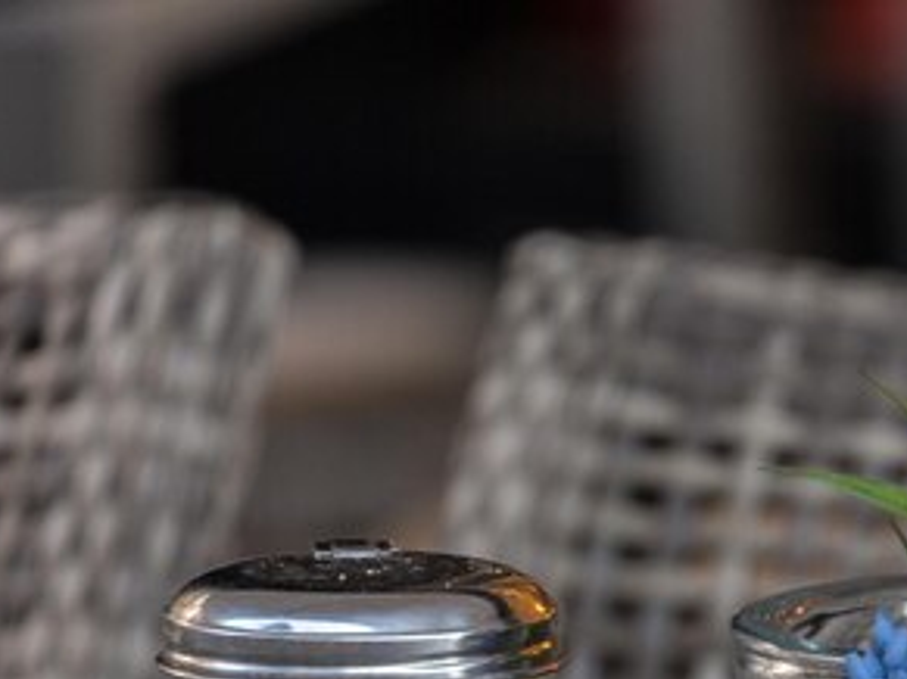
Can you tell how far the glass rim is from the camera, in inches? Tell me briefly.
About 48.0 inches.
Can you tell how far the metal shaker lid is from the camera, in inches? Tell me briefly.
About 44.2 inches.
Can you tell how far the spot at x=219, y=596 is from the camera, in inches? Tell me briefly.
About 44.5 inches.
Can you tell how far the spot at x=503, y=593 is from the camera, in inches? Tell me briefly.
About 44.9 inches.
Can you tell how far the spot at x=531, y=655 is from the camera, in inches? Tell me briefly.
About 44.8 inches.
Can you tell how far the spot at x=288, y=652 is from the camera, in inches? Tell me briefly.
About 44.2 inches.
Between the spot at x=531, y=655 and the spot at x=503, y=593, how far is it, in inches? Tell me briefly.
0.5 inches or so.
